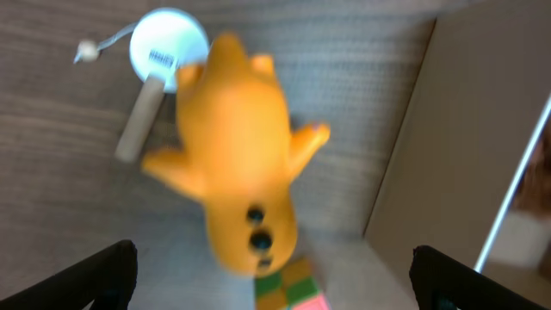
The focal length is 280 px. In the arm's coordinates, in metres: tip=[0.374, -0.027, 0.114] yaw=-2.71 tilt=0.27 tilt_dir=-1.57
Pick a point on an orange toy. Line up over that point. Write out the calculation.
Orange toy: at (239, 162)
Where the gripper would land: (262, 193)
Gap right in the image: about -0.013 m
Gap up in the image: about 0.018 m
Image right, in the arm's axes = (cos(yaw), sin(yaw)) = (cos(-2.71), sin(-2.71)) = (-0.908, -0.418)
Image up, in the arm's axes = (-sin(yaw), cos(yaw)) = (0.418, -0.908)
Move = gap right * image right + gap up * image up = -0.013 * (-0.908, -0.418) + 0.018 * (0.418, -0.908) = (0.019, -0.011) m
Target = tip + move = (0.374, -0.027) + (0.019, -0.011) = (0.393, -0.038) m
Length of the move = sqrt(0.019^2 + (-0.011)^2) = 0.022 m
Lined up before the move (within 0.02 m)? 0.022 >= 0.02, so no
